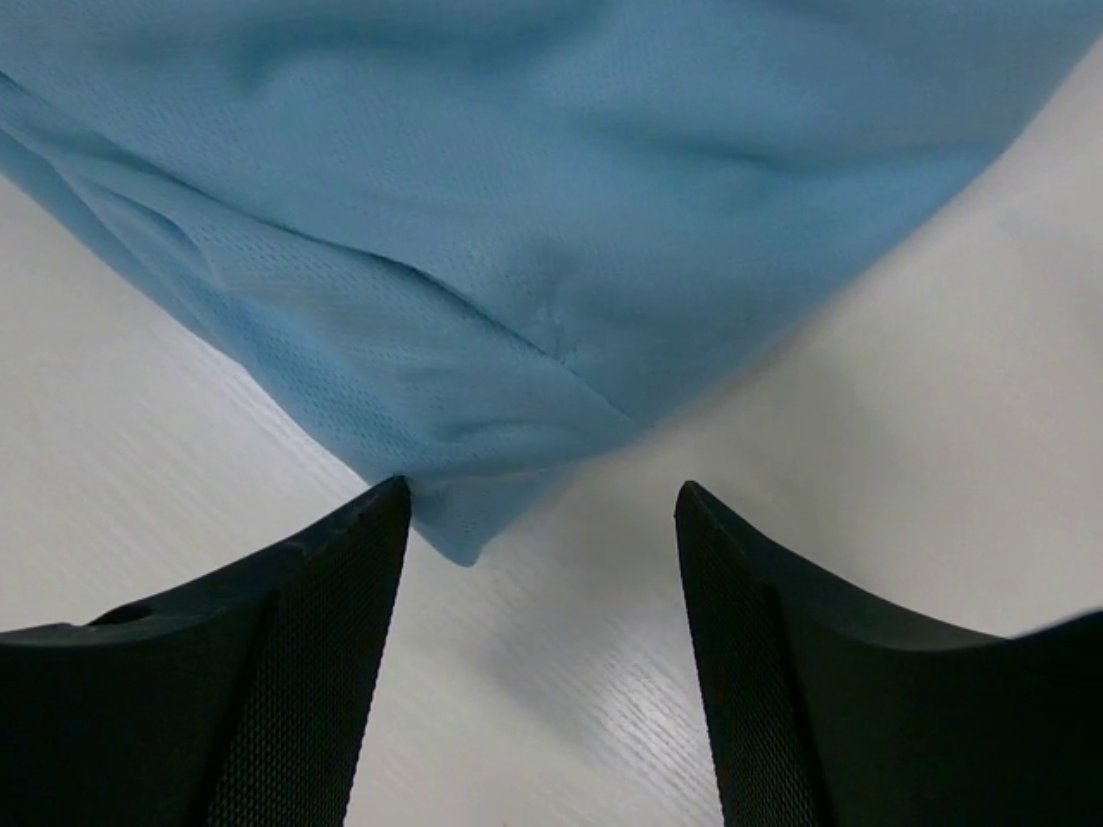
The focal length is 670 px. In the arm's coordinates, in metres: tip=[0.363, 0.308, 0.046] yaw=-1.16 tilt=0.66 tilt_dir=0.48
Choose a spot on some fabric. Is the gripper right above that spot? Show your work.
Fabric: at (485, 231)
Spot straight below the gripper: (547, 475)
Gap right in the picture ≈ -0.011 m
Gap up in the picture ≈ 0.058 m
Picture right, in the arm's axes = (cos(yaw), sin(yaw)) = (cos(-1.16), sin(-1.16)) = (0.399, -0.917)
Picture up, in the arm's axes = (-sin(yaw), cos(yaw)) = (0.917, 0.399)
Move = gap right * picture right + gap up * picture up = -0.011 * (0.399, -0.917) + 0.058 * (0.917, 0.399) = (0.049, 0.033) m
Goal = tip + move = (0.363, 0.308) + (0.049, 0.033) = (0.412, 0.341) m
Length of the move = sqrt(0.049^2 + 0.033^2) = 0.059 m
Lined up (within 0.02 m)? 0.059 >= 0.02, so no
